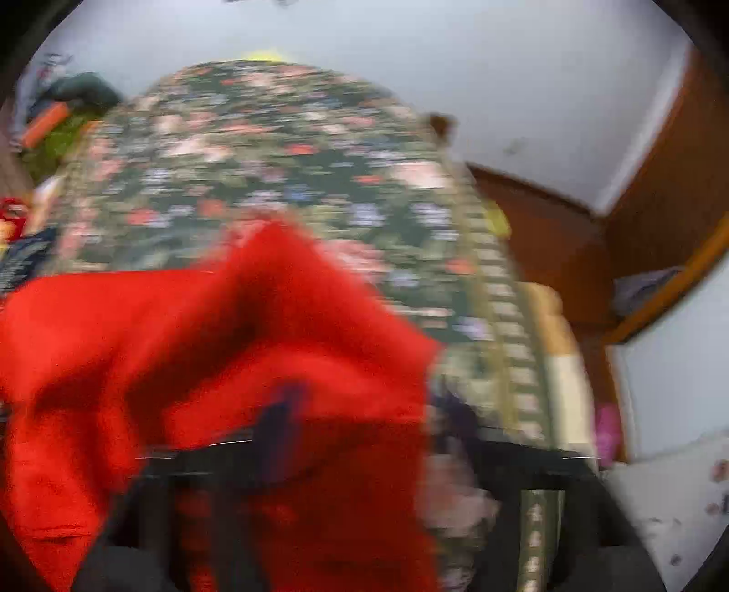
Question: Is the spot at (555, 433) further back in the scene than the spot at (335, 479)?
Answer: yep

Question: Is the spot at (531, 459) further back in the scene than the spot at (477, 107)?
Answer: nope

Question: Is the spot at (353, 464) further back in the scene than the spot at (402, 225)?
Answer: nope

Question: Give me the range from the camera to the spot at (355, 259).
Answer: 206 mm

